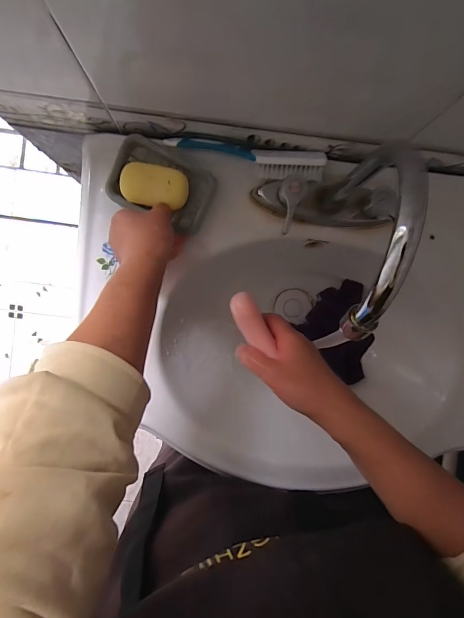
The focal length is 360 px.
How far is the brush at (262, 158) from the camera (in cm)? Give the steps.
Opposite edges: (164, 143), (327, 160)
Real size across the view ≈ 18.8 cm
Apparent size = √((327 − 164)² + (160 − 143)²) = 164 px
Depth = focal length × real size / apparent size = 360 × 18.8 / 164 = 41.3 cm
